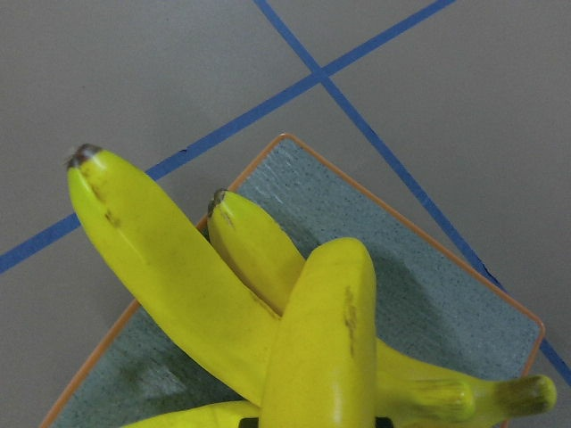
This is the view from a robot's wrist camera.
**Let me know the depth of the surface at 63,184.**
Roughly 27.7 cm

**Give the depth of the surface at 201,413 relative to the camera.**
Roughly 18.2 cm

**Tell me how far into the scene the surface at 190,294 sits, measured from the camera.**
Roughly 17.2 cm

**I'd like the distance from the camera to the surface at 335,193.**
Roughly 25.8 cm

